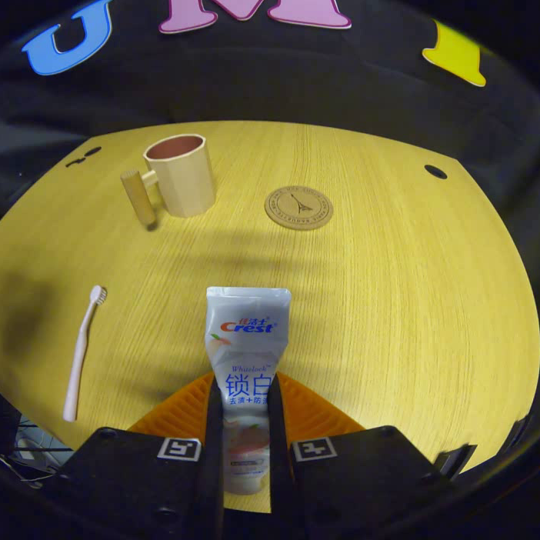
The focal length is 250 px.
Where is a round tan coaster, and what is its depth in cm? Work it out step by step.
Location: (299, 206)
Edge pixels: (266, 199), (331, 215)
Span in pixels = sqrt((331 - 266)^2 + (215 - 199)^2) = 67 px
Actual span ≈ 8.9 cm
Depth = focal length * actual span / span in pixels = 250 * 8.9 / 67 = 33.2 cm
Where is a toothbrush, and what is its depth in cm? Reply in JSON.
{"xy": [98, 295], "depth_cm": 23.8}
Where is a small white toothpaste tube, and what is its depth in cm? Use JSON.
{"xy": [248, 310], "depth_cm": 13.3}
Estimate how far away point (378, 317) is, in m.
0.214
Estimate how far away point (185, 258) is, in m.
0.273
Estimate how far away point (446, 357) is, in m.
0.177
